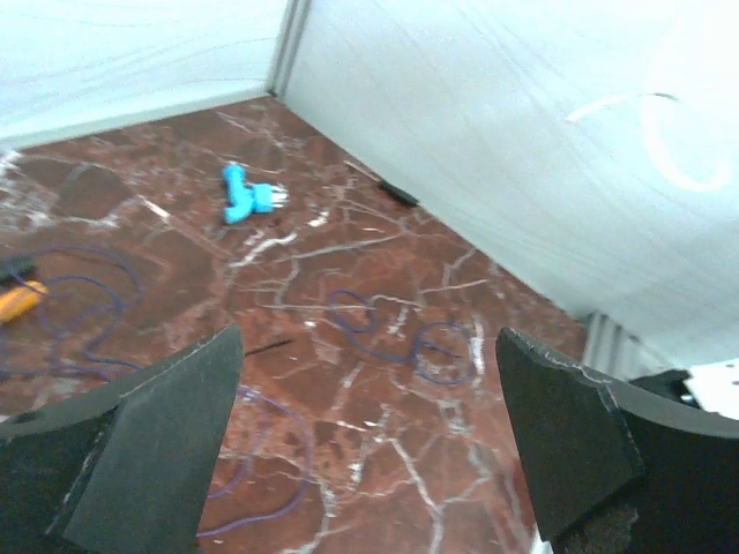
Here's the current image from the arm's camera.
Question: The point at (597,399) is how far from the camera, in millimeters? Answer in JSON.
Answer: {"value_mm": 85}

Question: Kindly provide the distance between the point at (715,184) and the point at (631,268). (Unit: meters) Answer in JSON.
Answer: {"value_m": 0.163}

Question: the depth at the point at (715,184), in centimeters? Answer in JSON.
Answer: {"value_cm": 60.3}

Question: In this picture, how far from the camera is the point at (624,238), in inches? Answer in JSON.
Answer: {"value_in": 27.3}

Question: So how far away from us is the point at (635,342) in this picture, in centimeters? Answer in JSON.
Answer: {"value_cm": 74.4}

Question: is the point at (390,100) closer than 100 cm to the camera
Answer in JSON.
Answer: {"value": true}

